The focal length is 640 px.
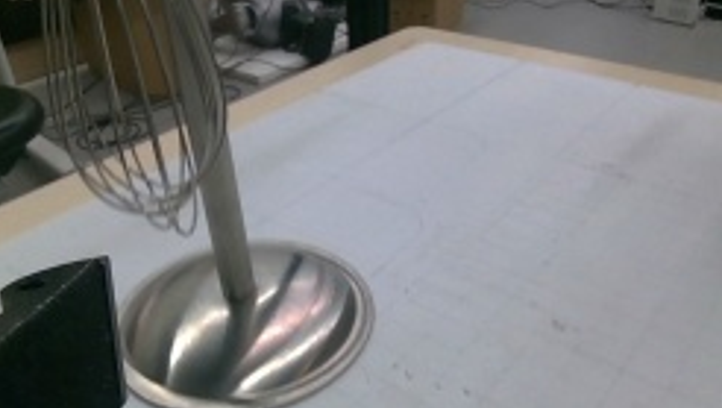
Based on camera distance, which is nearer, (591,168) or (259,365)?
(259,365)

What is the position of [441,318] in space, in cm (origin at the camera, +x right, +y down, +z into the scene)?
(4.5, 6.4, 35.3)

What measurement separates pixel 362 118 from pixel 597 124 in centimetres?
20.8

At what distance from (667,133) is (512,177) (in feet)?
0.54

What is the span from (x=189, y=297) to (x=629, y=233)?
0.29 m

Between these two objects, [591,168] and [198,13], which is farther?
[591,168]

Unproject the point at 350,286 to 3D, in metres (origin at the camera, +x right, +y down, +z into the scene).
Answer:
(-0.006, 0.049, 0.375)

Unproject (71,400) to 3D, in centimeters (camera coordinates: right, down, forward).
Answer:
(-3.6, 2.4, 7.7)

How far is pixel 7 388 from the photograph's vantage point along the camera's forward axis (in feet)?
0.21

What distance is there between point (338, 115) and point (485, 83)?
0.17m

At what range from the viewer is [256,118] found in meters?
0.60

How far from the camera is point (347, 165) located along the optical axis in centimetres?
51.3

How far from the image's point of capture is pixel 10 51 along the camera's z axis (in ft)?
7.85

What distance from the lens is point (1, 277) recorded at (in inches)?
15.60

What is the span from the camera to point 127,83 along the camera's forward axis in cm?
229.7

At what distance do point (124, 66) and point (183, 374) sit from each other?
2165mm

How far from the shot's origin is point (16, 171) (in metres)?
1.82

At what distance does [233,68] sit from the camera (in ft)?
7.89

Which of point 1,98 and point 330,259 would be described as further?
point 1,98

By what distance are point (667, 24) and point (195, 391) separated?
2.96 meters

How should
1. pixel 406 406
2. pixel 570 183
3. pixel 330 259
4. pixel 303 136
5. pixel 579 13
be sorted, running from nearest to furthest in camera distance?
pixel 406 406 → pixel 330 259 → pixel 570 183 → pixel 303 136 → pixel 579 13

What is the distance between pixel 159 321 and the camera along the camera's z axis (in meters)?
0.35

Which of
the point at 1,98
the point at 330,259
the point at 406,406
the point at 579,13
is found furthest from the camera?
the point at 579,13
